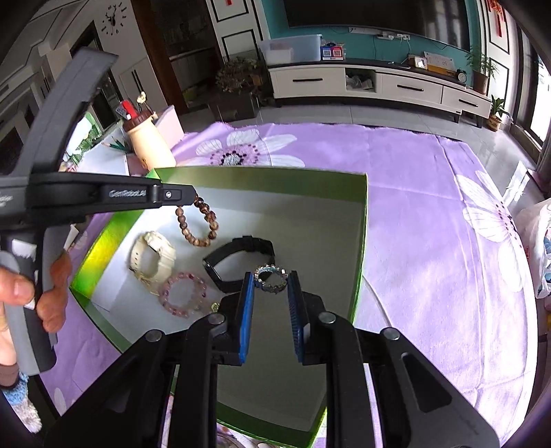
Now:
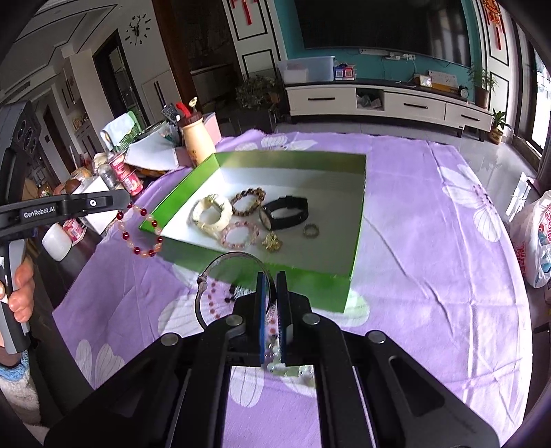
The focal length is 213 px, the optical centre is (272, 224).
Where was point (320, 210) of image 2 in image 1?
[294, 253]
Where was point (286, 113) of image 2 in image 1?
[269, 96]
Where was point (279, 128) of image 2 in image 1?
[262, 112]
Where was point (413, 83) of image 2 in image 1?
[407, 64]
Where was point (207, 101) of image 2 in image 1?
[188, 86]
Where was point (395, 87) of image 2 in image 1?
[387, 68]
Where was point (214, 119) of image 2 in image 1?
[172, 114]
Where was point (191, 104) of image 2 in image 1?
[140, 101]
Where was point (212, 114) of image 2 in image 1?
[171, 107]
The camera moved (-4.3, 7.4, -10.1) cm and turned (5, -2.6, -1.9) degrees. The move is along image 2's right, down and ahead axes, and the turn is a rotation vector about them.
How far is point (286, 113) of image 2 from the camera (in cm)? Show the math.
In image 1: (269, 96)
Lens distortion: too large to triangulate
Estimated depth ≈ 180.8 cm
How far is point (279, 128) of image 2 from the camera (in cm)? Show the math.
In image 1: (262, 112)
Lens distortion: too large to triangulate
Estimated depth ≈ 182.1 cm
